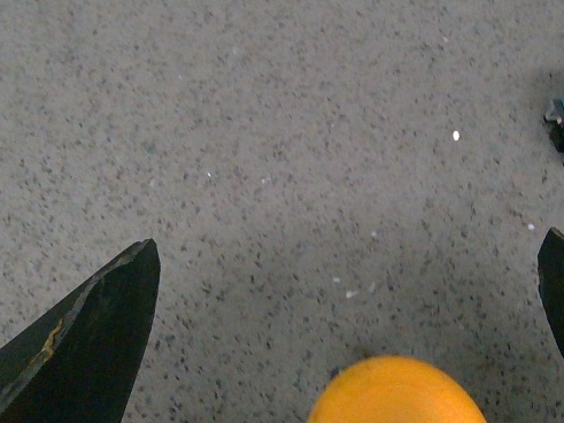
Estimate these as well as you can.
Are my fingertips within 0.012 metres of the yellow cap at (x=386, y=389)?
no
